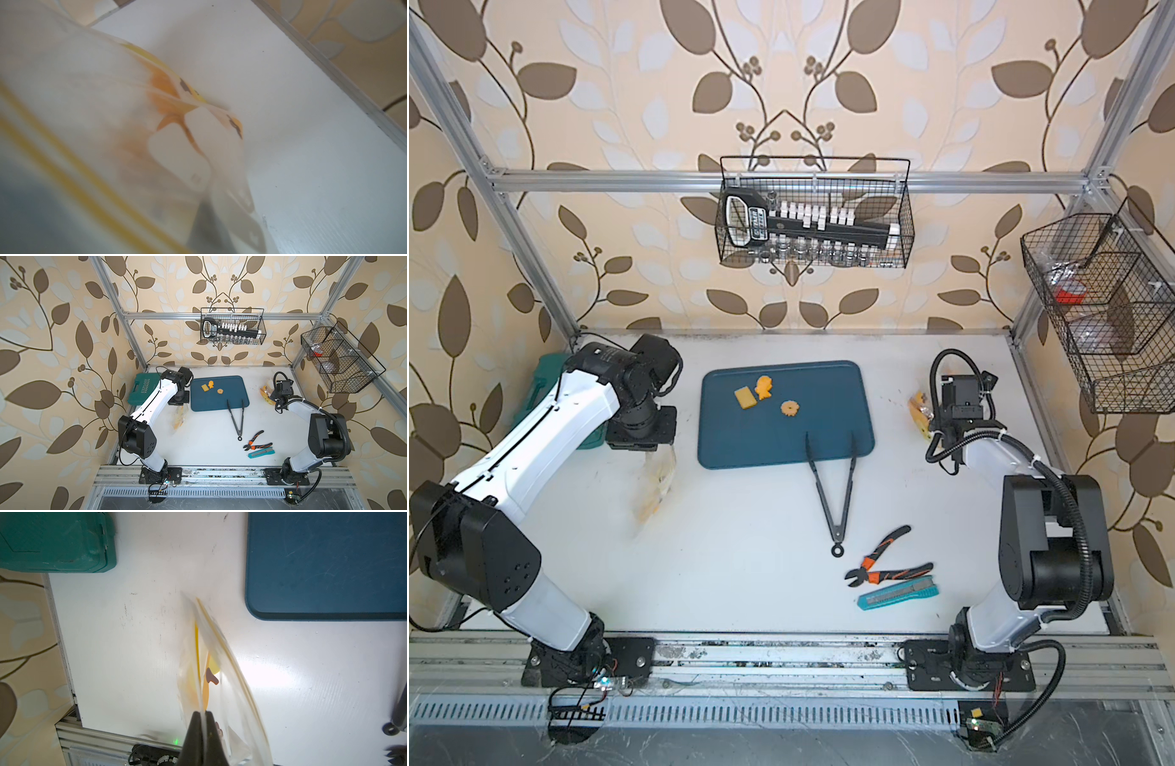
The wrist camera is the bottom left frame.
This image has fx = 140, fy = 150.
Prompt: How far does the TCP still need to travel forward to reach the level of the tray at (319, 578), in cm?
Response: 15.3 cm

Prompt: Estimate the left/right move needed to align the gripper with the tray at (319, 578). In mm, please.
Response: 165 mm right

